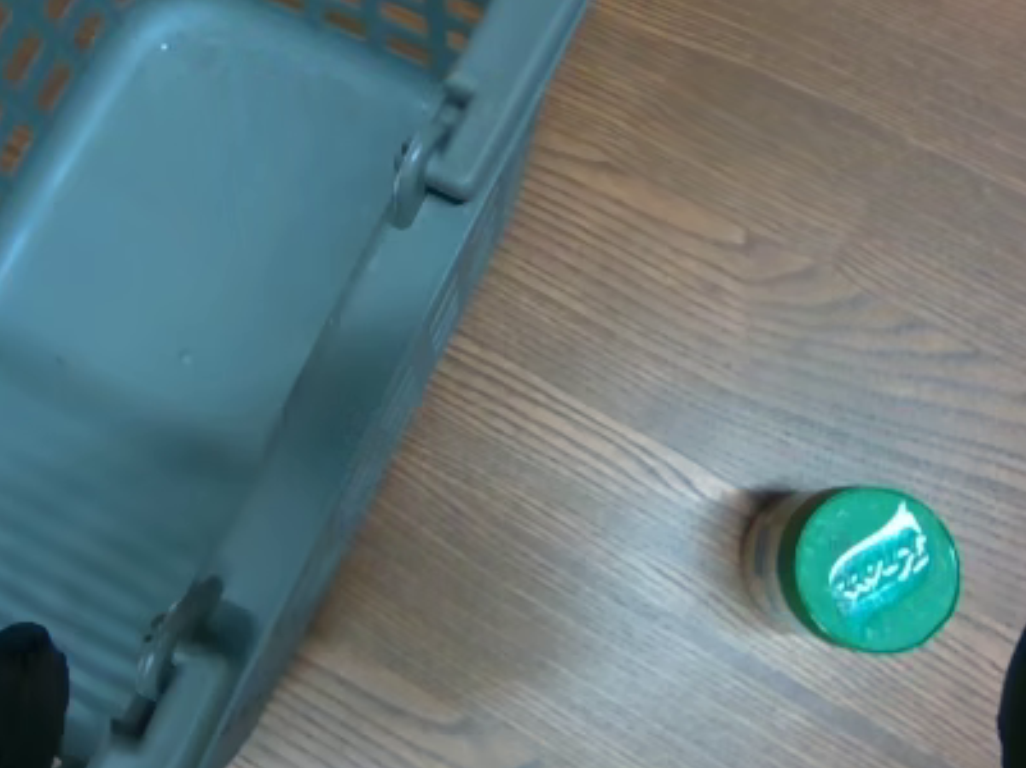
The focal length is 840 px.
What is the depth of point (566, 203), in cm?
44.4
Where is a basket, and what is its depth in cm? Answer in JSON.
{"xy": [103, 154], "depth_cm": 44.4}
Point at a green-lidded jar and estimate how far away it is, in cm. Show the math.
Position in the image: (848, 546)
Edge pixels: (852, 487), (852, 648)
Apparent size = 648 − 487 = 161 px
Actual size ≈ 6.2 cm
Depth = focal length × actual size / apparent size = 840 × 6.2 / 161 = 32.3 cm
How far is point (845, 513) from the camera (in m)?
0.328
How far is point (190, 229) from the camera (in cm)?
43.6
